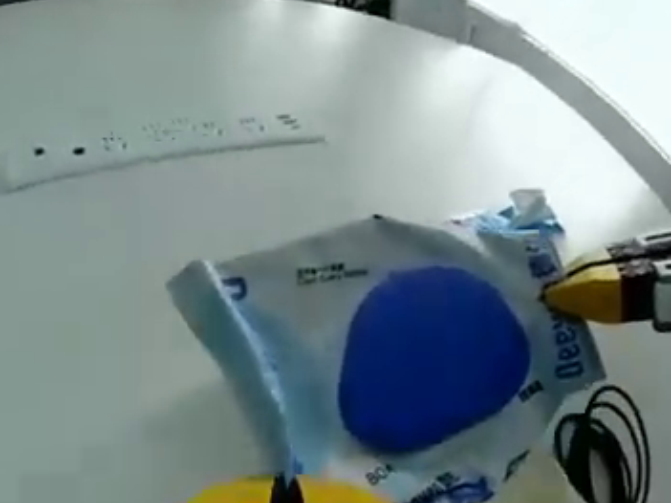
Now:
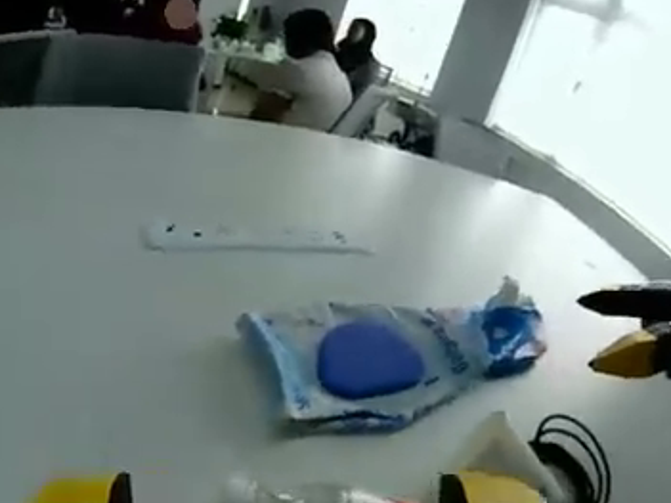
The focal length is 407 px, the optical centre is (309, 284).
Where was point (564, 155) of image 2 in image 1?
[532, 26]
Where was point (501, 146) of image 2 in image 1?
[464, 13]
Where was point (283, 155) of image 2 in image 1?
[211, 26]
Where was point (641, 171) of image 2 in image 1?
[616, 50]
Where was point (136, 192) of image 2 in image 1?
[4, 110]
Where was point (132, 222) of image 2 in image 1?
out of view
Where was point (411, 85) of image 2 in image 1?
out of view
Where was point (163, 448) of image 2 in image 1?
out of view
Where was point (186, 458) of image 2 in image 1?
out of view
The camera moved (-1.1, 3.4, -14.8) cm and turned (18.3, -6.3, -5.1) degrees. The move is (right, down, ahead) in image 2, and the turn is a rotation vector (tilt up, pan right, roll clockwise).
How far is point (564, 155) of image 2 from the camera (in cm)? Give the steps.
Match in image 1: (532, 26)
Lens distortion: too large to triangulate
Estimated depth ≈ 212.5 cm
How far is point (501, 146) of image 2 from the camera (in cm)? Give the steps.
Match in image 1: (464, 13)
Lens distortion: too large to triangulate
Estimated depth ≈ 185.5 cm
